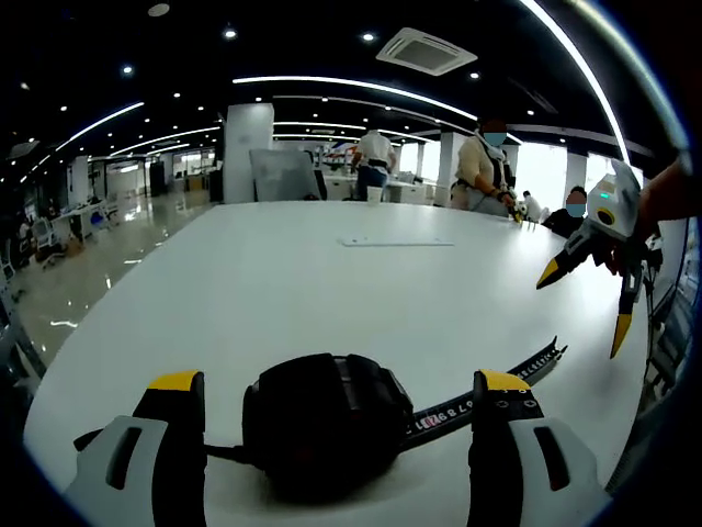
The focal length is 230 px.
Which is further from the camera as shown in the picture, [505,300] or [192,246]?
[192,246]

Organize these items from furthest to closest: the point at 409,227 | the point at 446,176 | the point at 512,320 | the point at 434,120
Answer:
1. the point at 446,176
2. the point at 434,120
3. the point at 409,227
4. the point at 512,320

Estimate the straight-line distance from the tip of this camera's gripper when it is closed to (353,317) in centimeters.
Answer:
15.7

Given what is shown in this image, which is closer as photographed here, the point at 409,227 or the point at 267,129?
the point at 409,227

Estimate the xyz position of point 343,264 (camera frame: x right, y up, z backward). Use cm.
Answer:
(-0.5, 1.3, -41.8)

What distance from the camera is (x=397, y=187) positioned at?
3.219 metres

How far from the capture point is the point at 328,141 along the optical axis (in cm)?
514.7

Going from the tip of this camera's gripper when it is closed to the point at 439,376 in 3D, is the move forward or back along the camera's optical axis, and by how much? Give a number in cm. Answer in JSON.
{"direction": "forward", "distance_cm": 7.8}

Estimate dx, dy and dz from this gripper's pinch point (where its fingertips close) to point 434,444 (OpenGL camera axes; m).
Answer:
(0.062, -0.069, -0.014)

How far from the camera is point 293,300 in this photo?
0.298 meters

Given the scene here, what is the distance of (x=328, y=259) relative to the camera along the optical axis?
43.0 centimetres

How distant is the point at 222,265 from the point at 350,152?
5.438 m

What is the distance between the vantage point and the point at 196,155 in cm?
436.3

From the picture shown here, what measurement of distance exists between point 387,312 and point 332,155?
548.6 centimetres

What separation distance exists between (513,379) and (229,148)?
5048 millimetres

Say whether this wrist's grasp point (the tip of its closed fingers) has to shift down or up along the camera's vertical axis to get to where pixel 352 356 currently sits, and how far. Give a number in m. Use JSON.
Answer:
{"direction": "up", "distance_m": 0.020}

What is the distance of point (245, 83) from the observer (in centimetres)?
302.7

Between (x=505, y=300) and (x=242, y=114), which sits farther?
(x=242, y=114)

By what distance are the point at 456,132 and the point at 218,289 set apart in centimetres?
625.2

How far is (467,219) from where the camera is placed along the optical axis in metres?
1.008

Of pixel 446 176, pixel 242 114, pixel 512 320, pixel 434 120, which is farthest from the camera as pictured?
pixel 446 176

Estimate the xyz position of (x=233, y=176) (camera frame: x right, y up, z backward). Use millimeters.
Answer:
(-2266, 1892, -3999)

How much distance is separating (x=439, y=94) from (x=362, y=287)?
4.559 metres

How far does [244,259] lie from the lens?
0.404 metres

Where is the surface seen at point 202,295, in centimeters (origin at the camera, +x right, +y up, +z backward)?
(-20.2, -3.4, -28.2)

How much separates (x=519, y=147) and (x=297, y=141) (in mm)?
5324

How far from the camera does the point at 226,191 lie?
4.056 metres
